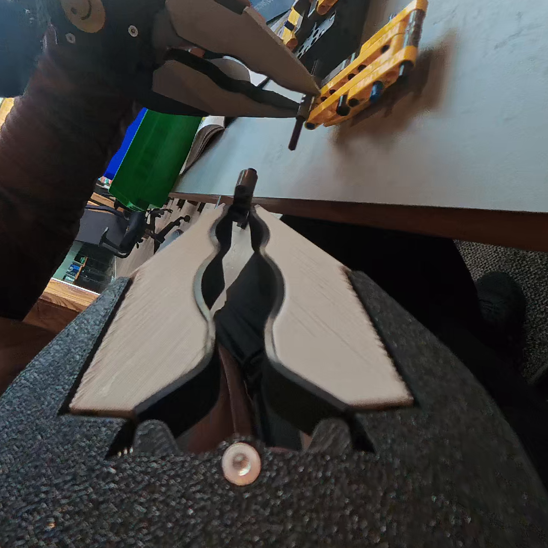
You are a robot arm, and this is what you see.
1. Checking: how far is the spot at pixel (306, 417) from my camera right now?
The spot at pixel (306, 417) sits about 74 mm away.
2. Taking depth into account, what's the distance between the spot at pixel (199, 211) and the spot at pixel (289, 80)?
Close to 3095 mm.
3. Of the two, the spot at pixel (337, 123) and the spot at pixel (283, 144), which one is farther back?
The spot at pixel (283, 144), by depth.
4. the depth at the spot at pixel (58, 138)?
It's roughly 270 mm from the lens.
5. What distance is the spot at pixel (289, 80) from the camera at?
About 197 mm from the camera.
